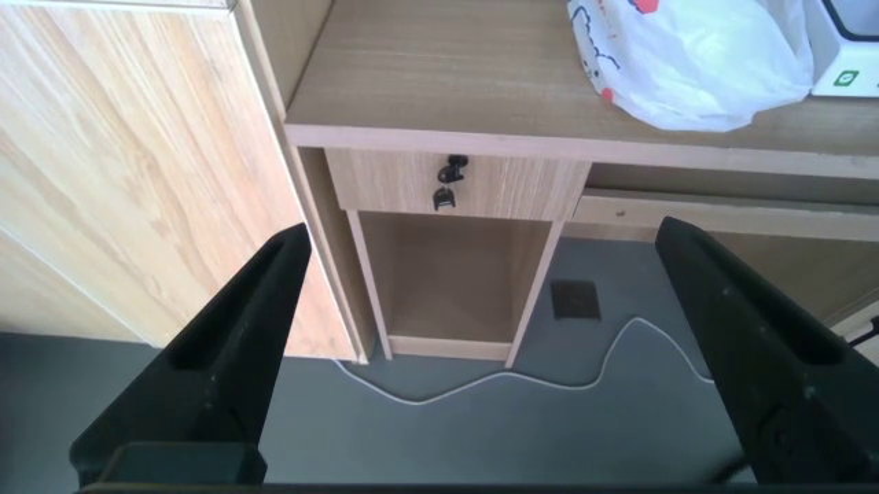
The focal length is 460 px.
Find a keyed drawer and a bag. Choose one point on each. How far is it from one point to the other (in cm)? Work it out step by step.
Keyed drawer: pixel (508, 187), depth: about 50.0 cm
Bag: pixel (697, 62), depth: about 36.5 cm
Difference across the image: about 15.4 cm
Depth difference = 50.0 - 36.5 = 13.5 cm
Straight-line distance = sqrt(difference across the image^2 + depth difference^2) = sqrt(15.4^2 + 13.5^2) = 20.5 cm
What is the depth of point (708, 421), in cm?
95.4
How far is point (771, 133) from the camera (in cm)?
44.0
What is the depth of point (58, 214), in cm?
56.9
